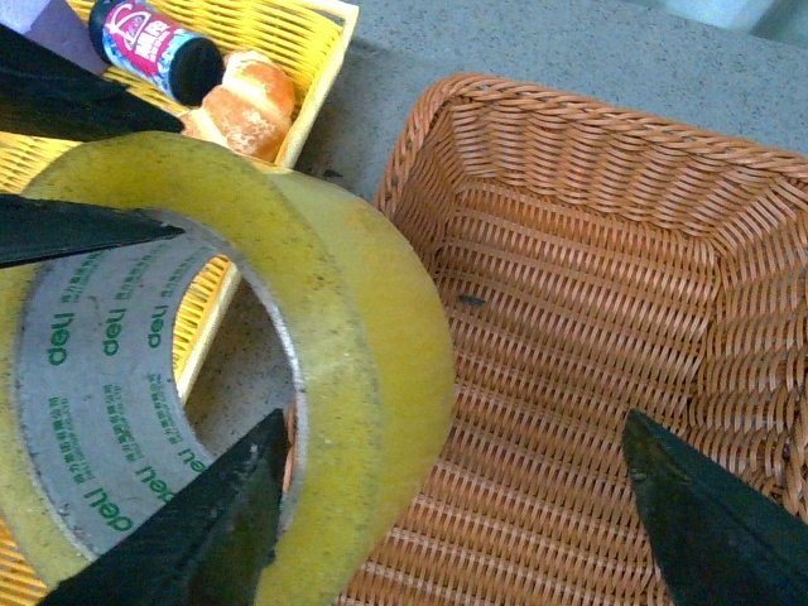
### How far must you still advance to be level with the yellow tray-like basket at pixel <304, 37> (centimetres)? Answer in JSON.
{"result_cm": 29.3}

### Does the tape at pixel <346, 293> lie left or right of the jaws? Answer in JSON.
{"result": "left"}

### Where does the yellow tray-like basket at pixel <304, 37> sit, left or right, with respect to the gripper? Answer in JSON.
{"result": "left"}

